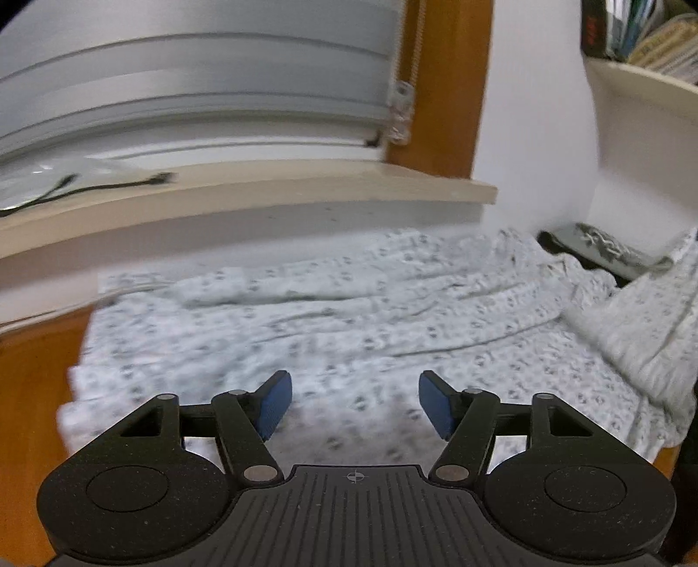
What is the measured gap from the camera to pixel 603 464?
0.164ft

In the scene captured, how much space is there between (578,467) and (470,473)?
0.082 feet

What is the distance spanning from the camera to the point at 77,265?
0.781 feet

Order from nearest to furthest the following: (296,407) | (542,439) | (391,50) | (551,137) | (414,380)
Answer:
(542,439) → (296,407) → (414,380) → (391,50) → (551,137)

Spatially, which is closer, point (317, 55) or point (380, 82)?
point (317, 55)

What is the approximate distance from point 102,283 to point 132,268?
0.04m

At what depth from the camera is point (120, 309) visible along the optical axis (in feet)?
0.78

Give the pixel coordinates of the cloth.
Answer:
[641, 322]

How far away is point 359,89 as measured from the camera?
0.37m

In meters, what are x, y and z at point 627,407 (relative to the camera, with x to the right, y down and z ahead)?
(0.248, 0.099, 0.212)

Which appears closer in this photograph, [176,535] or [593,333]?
[176,535]

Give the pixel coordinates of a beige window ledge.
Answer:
(262,191)

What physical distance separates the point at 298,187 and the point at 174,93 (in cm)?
19.0

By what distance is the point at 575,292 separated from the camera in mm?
389

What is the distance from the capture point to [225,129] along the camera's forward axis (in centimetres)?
33.1

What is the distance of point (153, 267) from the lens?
0.29 metres

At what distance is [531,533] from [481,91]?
1.553 ft

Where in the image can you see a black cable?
(88, 189)

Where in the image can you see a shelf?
[646,79]

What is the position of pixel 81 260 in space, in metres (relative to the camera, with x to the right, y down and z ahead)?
(-0.273, -0.038, 0.239)

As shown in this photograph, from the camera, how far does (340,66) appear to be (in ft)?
1.13
